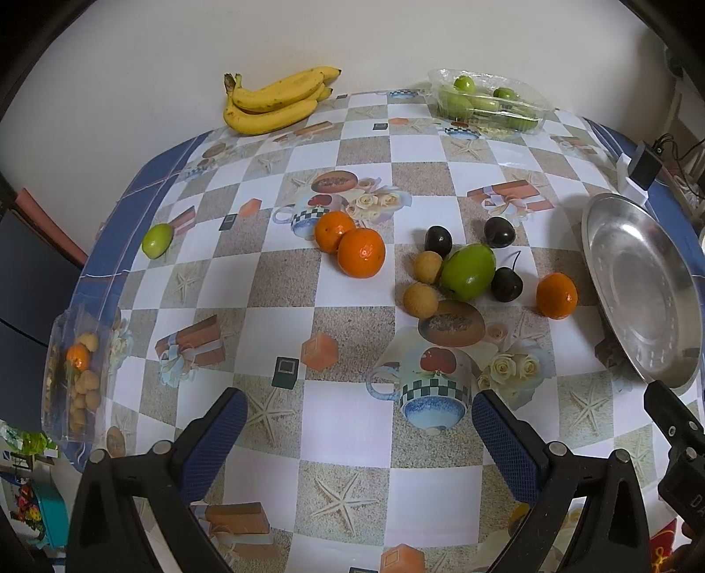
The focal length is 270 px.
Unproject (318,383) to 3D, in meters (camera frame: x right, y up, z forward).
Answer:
(-0.029, -0.055, 0.198)

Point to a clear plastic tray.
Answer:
(488,106)

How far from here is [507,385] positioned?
0.575ft

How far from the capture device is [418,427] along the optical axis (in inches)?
6.89

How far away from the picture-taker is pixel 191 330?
0.780 ft

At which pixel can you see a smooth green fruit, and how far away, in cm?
(468, 272), 18.4 cm

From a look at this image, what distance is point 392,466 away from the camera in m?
0.17

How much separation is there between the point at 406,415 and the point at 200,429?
0.14 metres

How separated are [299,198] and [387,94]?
1.016 feet

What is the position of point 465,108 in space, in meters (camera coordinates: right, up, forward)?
(0.156, 0.291, 0.287)

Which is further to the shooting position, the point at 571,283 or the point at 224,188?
the point at 224,188

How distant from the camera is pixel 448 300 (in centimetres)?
21.0

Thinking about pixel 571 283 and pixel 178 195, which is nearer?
pixel 571 283

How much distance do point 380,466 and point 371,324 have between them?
4.27 inches

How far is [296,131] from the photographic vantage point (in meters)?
0.36

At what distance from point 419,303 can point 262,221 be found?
19.8 cm

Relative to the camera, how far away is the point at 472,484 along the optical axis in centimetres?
15.1

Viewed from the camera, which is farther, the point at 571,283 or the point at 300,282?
the point at 300,282

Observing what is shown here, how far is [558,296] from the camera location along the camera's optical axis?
0.546 feet
